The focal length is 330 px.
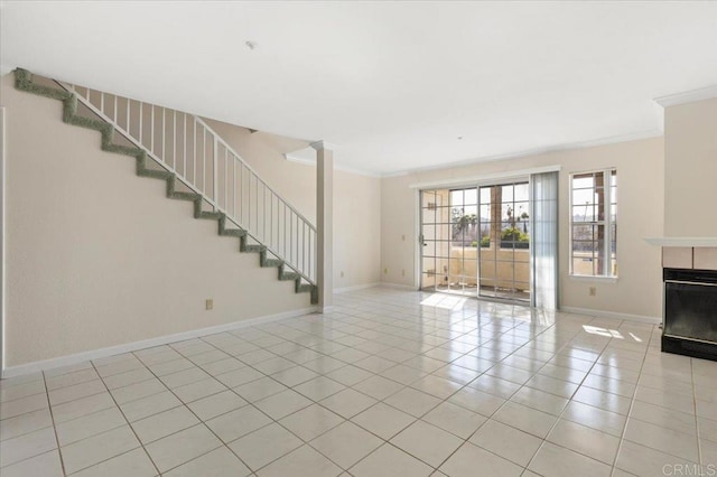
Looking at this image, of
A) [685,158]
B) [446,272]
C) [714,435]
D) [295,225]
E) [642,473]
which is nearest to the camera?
[642,473]

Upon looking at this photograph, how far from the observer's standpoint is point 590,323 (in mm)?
4645

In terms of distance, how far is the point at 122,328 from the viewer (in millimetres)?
3488

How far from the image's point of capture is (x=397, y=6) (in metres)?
2.10

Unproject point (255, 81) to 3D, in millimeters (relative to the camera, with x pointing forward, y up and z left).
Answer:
(3164, 1489, 970)

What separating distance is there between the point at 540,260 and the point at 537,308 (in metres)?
0.80

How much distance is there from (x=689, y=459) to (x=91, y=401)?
384cm

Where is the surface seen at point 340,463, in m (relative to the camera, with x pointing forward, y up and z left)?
(1.80, -1.21, 0.10)

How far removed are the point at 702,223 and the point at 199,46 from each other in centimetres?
492

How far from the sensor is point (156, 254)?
372 cm

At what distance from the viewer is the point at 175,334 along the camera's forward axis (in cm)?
386

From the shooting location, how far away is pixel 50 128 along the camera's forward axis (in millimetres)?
3113

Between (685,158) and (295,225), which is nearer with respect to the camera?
(685,158)

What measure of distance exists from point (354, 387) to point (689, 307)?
3564mm

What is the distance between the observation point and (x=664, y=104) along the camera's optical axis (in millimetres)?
3520

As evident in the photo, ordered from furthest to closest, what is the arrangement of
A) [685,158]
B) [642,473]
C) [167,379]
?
[685,158], [167,379], [642,473]

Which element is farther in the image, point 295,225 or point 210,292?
point 295,225

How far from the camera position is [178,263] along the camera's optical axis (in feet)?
12.8

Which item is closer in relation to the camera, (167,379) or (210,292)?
(167,379)

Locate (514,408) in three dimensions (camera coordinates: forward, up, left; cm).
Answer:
(236, -120, -110)

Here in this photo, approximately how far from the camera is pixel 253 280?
458 centimetres

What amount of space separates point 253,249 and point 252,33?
109 inches

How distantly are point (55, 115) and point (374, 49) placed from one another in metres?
3.04
